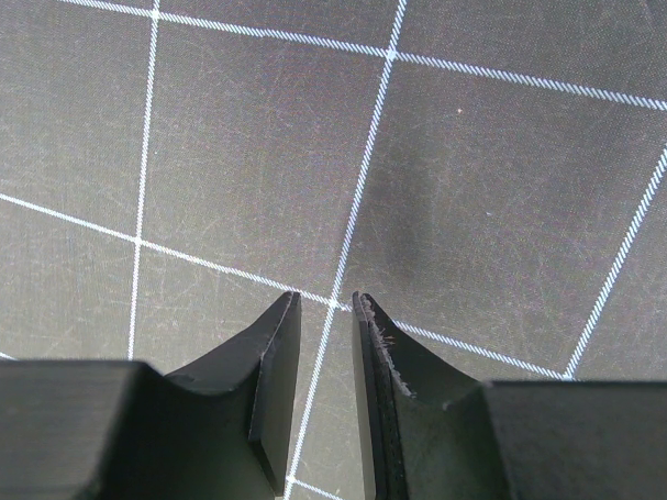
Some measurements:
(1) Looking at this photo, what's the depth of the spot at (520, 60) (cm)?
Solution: About 15.6 centimeters.
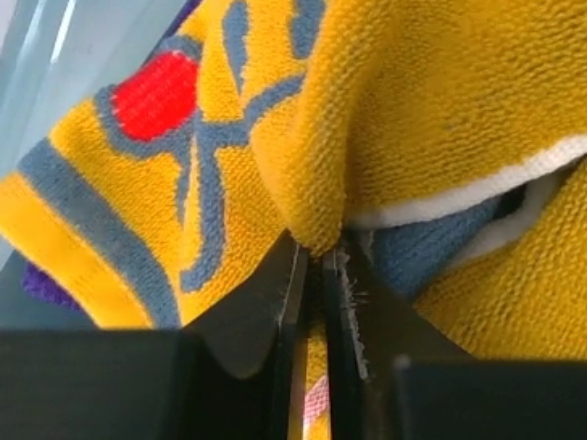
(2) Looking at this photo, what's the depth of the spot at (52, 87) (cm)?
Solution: About 24.6 centimeters.
